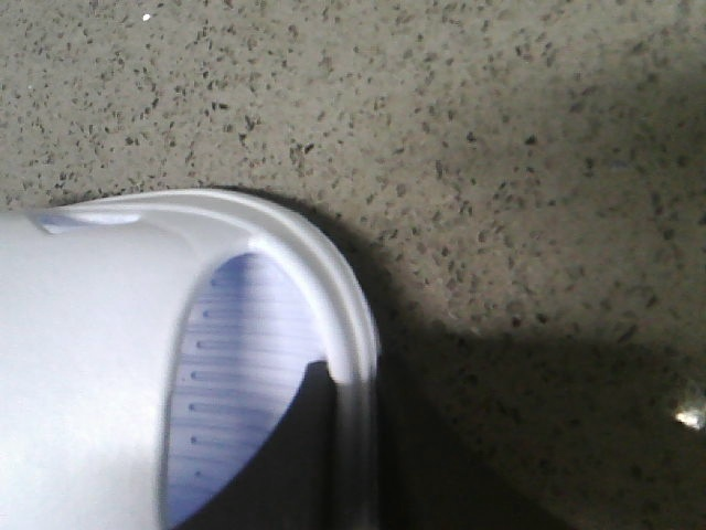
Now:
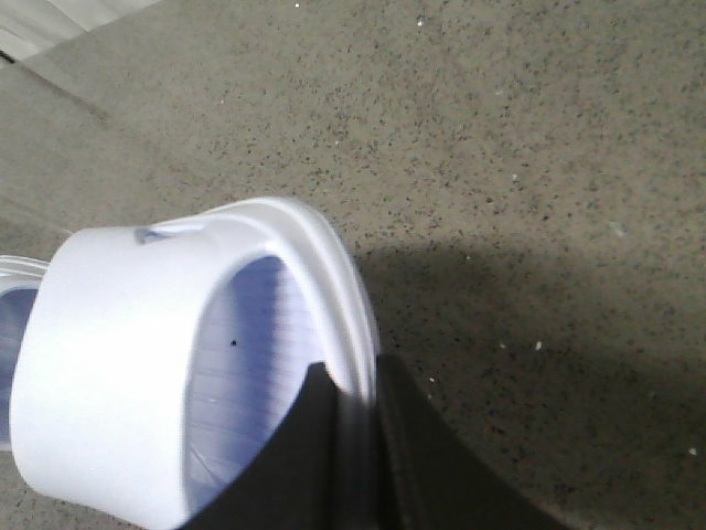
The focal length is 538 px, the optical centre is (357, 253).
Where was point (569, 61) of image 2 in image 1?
out of view
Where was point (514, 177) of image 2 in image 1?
out of view
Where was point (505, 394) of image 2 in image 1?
[225, 57]
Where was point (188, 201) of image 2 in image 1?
out of view
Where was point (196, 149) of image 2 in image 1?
out of view
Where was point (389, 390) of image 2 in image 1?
on the gripper
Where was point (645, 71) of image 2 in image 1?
out of view
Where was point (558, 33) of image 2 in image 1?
out of view
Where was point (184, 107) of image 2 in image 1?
out of view
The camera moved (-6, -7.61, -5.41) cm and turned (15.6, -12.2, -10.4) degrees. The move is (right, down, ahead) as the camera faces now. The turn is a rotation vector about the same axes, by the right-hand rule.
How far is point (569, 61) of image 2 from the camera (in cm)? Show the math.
In image 1: out of view, so can't triangulate
Estimated depth ≈ 28.6 cm
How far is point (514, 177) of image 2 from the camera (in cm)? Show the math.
In image 1: out of view, so can't triangulate
Estimated depth ≈ 27.5 cm
